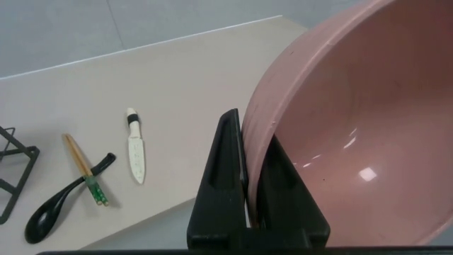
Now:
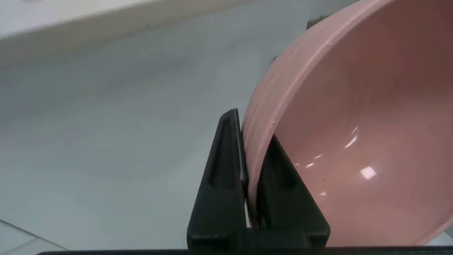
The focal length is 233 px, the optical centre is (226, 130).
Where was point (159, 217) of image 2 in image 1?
out of view
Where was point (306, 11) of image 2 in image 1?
hidden
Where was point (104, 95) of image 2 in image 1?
[169, 225]
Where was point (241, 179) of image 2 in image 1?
on the gripper
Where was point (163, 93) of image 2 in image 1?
hidden
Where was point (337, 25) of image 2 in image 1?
on the gripper
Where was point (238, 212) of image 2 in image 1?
on the gripper
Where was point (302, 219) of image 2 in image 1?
on the gripper
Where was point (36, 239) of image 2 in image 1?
out of view
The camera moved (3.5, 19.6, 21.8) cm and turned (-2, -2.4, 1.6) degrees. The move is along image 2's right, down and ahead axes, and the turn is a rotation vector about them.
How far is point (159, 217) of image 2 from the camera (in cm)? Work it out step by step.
Same point in image 1: out of view, so can't triangulate
Depth by eye ≈ 42.7 cm
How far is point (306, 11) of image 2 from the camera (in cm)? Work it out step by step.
Same point in image 1: hidden, so can't triangulate
Depth by eye ≈ 26.2 cm
